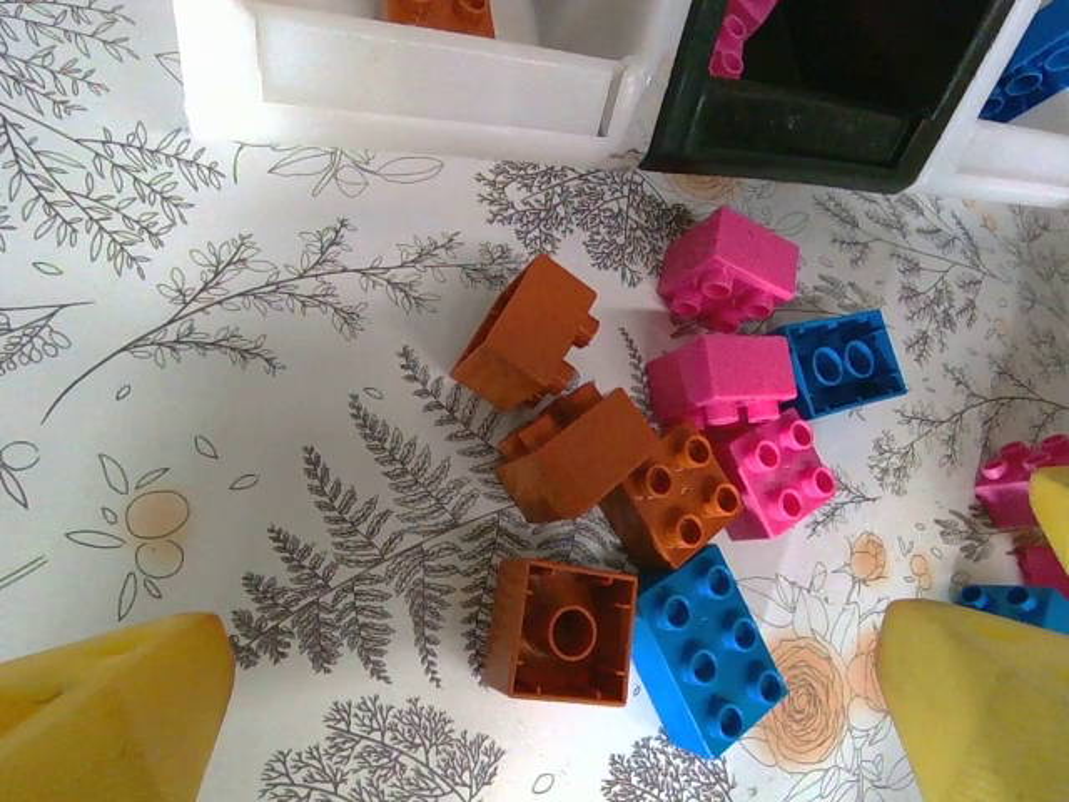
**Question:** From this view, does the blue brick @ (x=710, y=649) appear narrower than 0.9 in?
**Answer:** no

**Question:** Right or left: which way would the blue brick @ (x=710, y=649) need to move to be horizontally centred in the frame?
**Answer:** left

